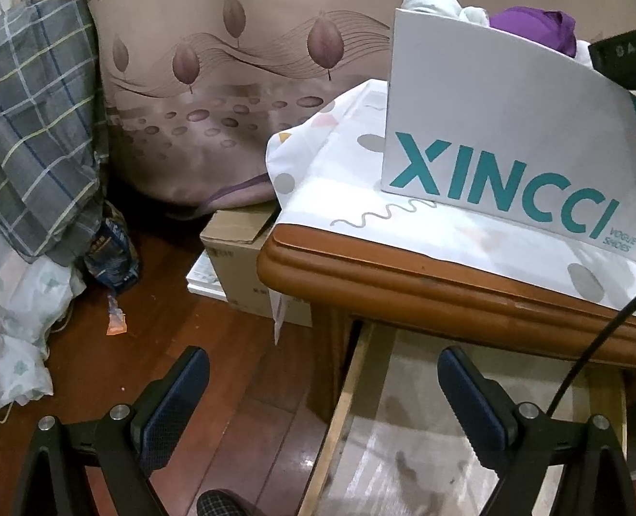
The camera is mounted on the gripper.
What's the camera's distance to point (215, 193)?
roughly 62.2 cm
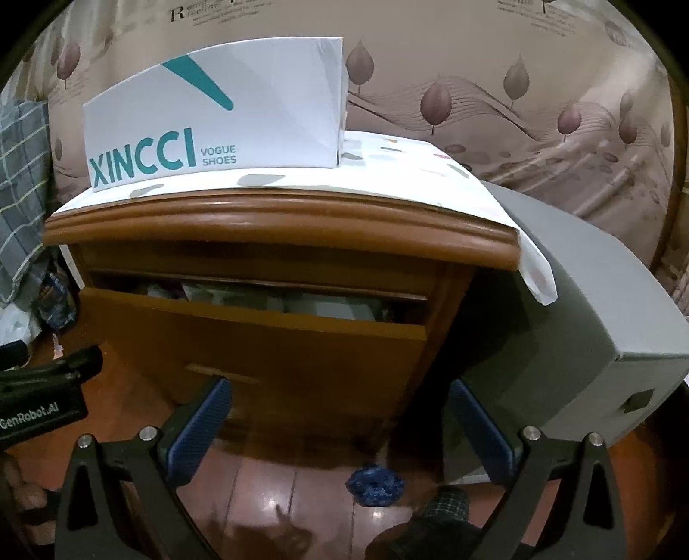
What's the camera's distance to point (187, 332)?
roughly 21.3 cm
